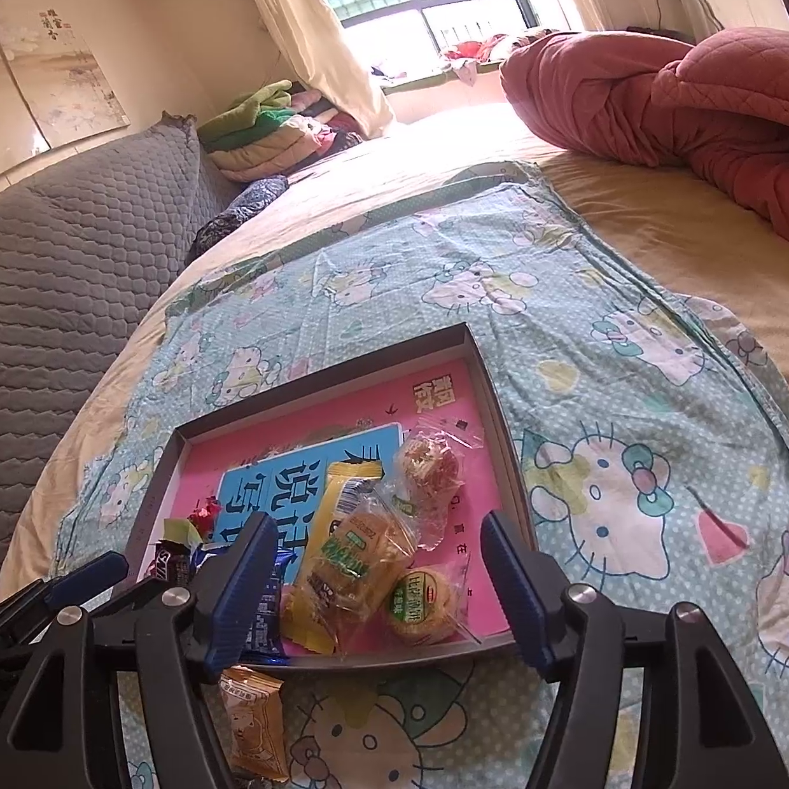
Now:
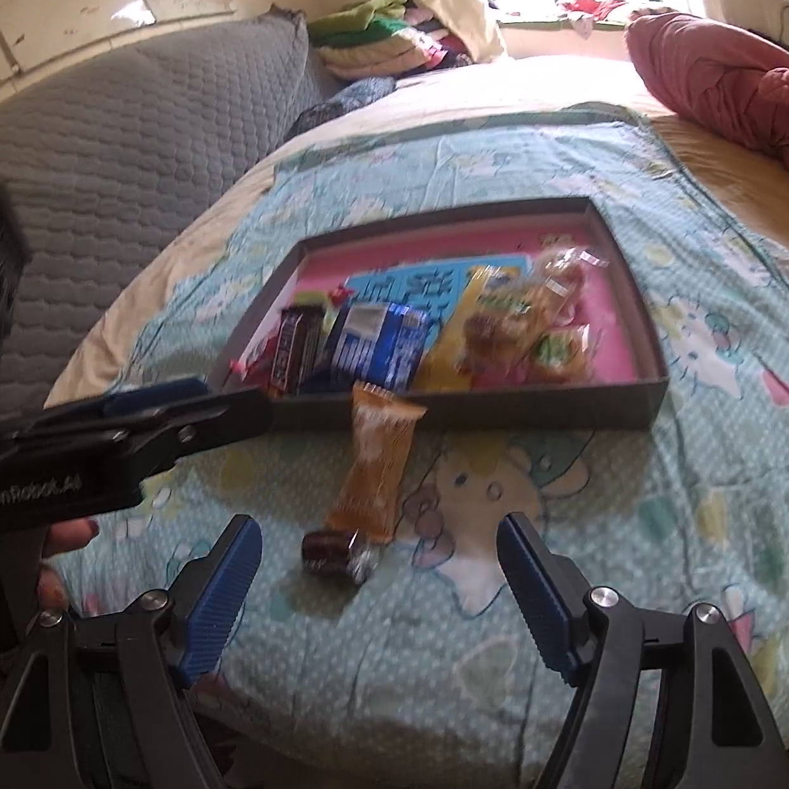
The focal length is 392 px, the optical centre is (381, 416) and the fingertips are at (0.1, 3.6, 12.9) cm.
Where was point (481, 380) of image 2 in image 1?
[336, 640]
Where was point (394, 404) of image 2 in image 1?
[252, 678]
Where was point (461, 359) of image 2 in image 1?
[317, 609]
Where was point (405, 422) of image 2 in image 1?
[264, 695]
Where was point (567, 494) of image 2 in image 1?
[442, 744]
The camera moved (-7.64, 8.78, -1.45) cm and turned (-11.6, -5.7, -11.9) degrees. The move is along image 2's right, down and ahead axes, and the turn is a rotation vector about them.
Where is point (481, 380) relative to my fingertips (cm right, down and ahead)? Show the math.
In image 1: (336, 640)
Lens distortion: too large to triangulate
Depth by eye ≈ 21.4 cm
Right of the camera = (x − centre x) × depth / focal length = (481 − 381) × 21.4 / 392 = 5.5 cm
Down from the camera = (y − centre y) × depth / focal length = (380 − 416) × 21.4 / 392 = -2.0 cm
Offset = (right, down, depth) − fingertips = (5.5, -2.0, 21.4) − (0.1, 3.6, 12.9) = (5.4, -5.6, 8.5) cm
Between the fingers? no
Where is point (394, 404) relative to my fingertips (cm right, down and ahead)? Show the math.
In image 1: (252, 678)
Lens distortion: too large to triangulate
Depth by eye ≈ 19.6 cm
Right of the camera = (x − centre x) × depth / focal length = (394 − 381) × 19.6 / 392 = 0.7 cm
Down from the camera = (y − centre y) × depth / focal length = (404 − 416) × 19.6 / 392 = -0.6 cm
Offset = (right, down, depth) − fingertips = (0.7, -0.6, 19.6) − (0.1, 3.6, 12.9) = (0.6, -4.2, 6.7) cm
Between the fingers? no
